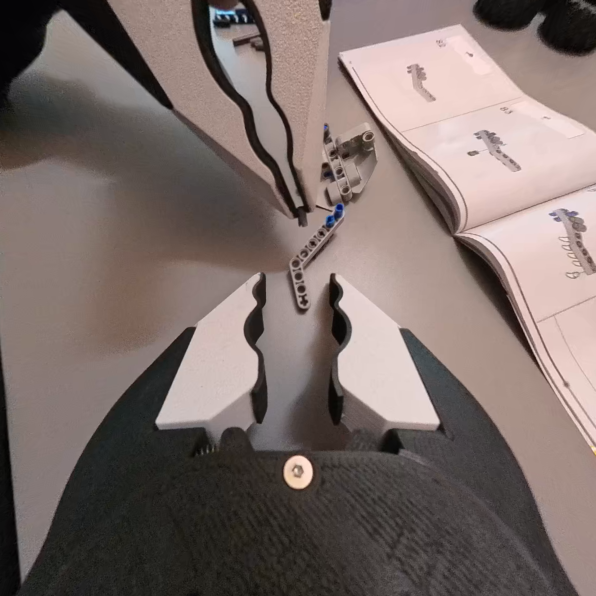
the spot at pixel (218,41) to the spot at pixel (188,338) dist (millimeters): 291
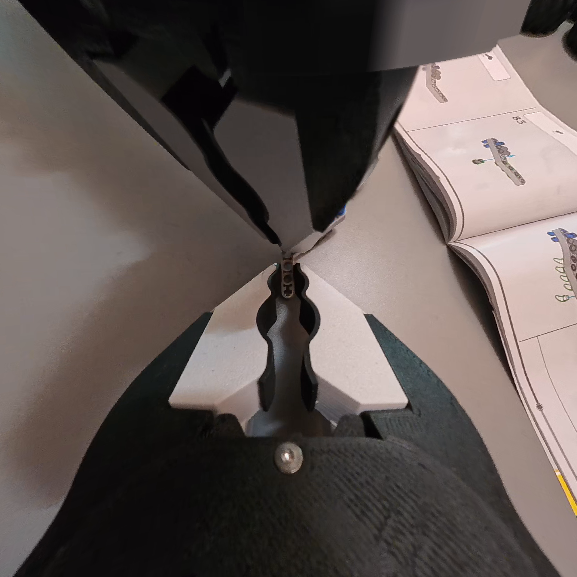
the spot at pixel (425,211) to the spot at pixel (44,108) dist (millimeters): 295
